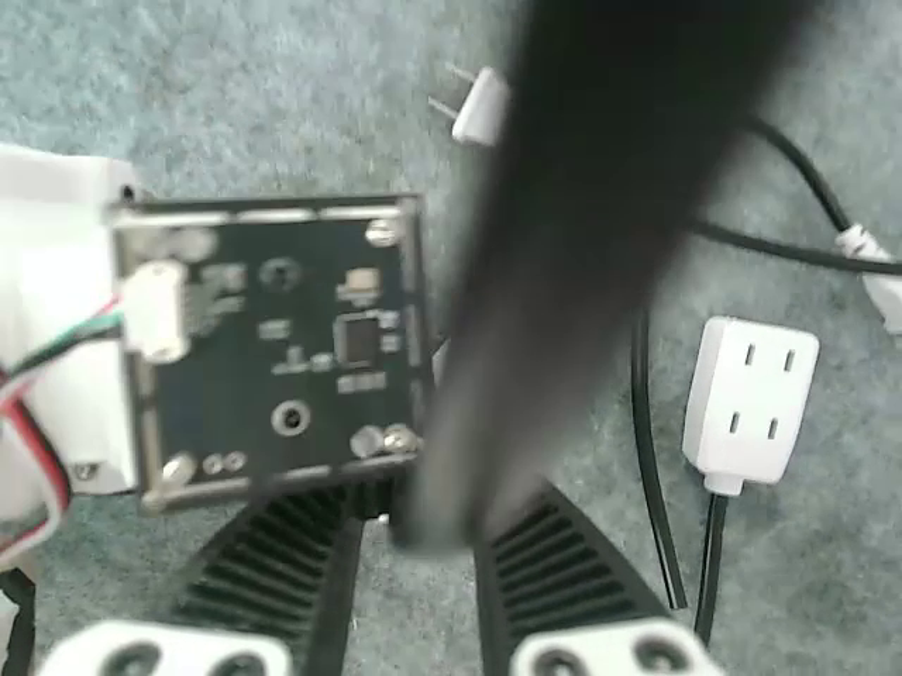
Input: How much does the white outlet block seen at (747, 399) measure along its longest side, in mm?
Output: ~56 millimeters
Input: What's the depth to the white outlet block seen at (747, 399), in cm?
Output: ~19.6 centimeters
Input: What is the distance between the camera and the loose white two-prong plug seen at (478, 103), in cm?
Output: ~20.1 centimeters
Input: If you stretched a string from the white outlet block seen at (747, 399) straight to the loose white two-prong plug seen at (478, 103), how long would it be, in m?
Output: ~0.125 meters
